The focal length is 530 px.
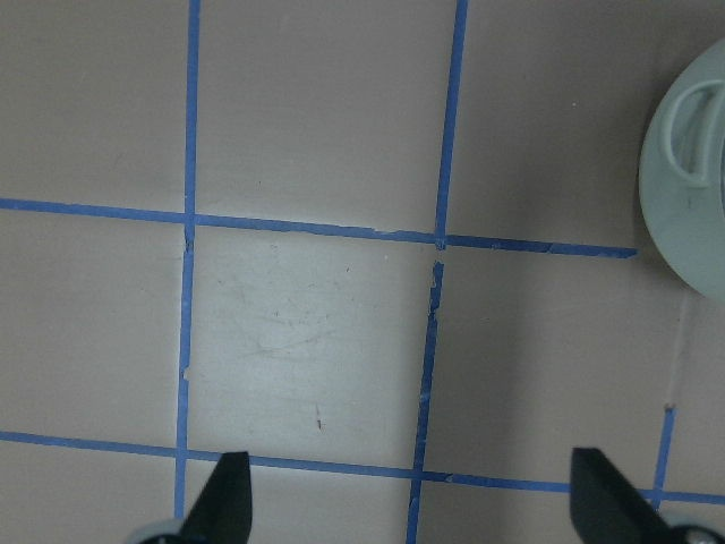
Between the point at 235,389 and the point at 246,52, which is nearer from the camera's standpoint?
the point at 246,52

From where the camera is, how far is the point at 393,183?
0.487 m

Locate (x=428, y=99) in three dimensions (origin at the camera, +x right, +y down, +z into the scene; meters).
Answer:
(0.057, -0.158, 0.475)

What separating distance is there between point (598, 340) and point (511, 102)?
0.781ft

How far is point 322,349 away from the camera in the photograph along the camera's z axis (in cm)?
51.0

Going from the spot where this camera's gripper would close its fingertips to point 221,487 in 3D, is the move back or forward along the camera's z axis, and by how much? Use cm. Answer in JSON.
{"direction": "back", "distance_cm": 3.6}

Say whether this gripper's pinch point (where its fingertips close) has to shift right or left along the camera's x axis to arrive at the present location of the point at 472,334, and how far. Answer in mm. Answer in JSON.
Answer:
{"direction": "right", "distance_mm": 91}

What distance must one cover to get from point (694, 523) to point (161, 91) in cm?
66.7

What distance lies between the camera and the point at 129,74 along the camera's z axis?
480 millimetres

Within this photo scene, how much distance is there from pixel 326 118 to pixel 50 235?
28.7 centimetres

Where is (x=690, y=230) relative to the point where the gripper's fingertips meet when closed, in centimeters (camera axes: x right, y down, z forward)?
(23.8, -9.1, 24.3)

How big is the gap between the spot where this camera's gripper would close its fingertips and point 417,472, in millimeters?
393

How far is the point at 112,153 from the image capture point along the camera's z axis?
19.29 inches

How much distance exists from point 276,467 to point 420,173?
0.322 metres

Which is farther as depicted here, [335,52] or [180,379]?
[180,379]

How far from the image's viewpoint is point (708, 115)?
36.7 centimetres

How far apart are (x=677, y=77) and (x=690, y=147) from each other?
0.128 metres

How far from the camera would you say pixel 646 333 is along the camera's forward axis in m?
0.500

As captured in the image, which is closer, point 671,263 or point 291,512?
point 671,263

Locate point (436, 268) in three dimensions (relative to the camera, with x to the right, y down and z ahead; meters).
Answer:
(0.067, -0.006, 0.496)

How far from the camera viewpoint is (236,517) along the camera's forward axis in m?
0.131

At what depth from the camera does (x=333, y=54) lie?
472mm

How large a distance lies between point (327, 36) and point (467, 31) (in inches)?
4.89

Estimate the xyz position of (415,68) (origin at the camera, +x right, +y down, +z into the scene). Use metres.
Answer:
(0.045, -0.185, 0.472)

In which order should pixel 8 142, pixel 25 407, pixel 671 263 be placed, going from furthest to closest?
pixel 25 407 > pixel 8 142 > pixel 671 263

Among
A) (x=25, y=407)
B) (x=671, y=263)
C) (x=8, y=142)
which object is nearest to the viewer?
(x=671, y=263)

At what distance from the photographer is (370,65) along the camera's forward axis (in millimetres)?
473
